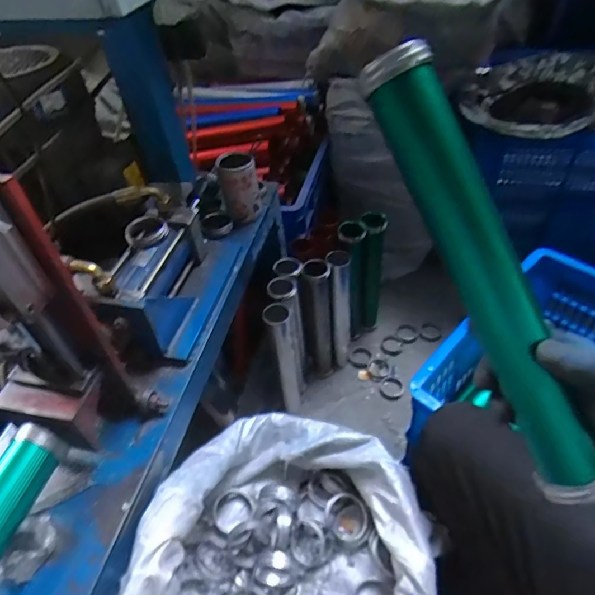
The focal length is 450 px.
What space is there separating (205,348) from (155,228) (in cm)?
20.0

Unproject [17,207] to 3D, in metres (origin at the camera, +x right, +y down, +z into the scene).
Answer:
(-0.217, -0.070, 0.348)

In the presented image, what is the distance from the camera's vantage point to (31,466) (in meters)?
0.442

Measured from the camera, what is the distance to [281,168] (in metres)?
1.121

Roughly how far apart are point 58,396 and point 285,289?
1.681 feet

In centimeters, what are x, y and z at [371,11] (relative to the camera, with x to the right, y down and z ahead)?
(16.3, -62.9, 98.6)

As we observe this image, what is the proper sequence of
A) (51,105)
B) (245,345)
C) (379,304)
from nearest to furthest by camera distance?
(51,105) → (245,345) → (379,304)

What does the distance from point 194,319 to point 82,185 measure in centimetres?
27.4

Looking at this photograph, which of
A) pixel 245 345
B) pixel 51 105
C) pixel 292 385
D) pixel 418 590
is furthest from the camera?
pixel 245 345

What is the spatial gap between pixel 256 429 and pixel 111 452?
227 millimetres

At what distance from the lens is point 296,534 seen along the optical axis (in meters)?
0.618

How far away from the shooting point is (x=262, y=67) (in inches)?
52.87

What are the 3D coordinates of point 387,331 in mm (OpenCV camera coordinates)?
(240, 92, 1199)

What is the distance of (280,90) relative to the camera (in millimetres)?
1169

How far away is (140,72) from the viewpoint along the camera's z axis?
657 mm

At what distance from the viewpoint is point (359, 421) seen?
3.439ft

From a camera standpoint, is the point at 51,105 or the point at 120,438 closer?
the point at 120,438

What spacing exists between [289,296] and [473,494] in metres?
0.495

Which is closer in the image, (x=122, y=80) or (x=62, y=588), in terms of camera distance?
(x=62, y=588)

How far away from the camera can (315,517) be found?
2.046 feet

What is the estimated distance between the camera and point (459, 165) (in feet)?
1.163

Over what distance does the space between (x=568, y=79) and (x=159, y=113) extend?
2.504 feet

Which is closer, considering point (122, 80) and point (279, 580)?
point (279, 580)
